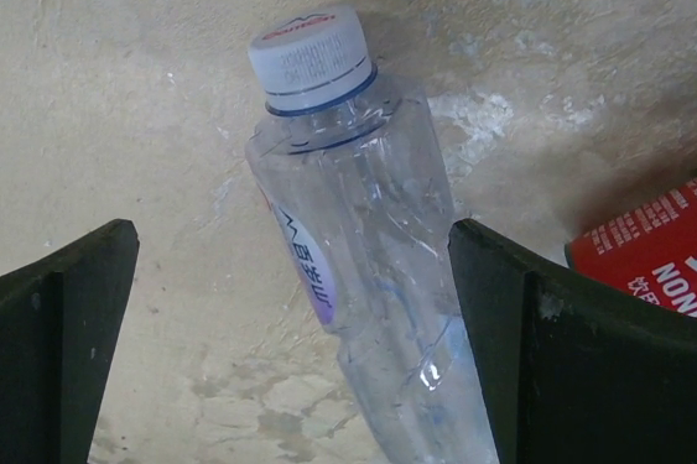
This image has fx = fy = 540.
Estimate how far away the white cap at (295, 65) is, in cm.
14.2
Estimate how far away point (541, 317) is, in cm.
9.5
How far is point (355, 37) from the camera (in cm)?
13.9
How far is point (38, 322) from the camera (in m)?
0.09
